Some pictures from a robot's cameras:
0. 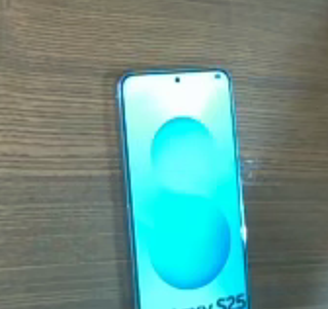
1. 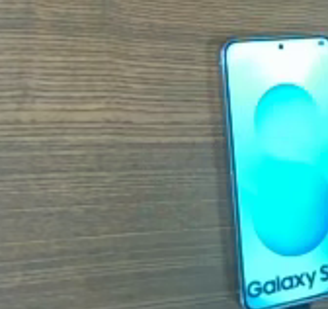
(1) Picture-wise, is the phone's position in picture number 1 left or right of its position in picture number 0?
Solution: Right.
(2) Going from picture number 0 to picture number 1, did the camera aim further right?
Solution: No.
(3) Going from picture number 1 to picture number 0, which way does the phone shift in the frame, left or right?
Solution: Left.
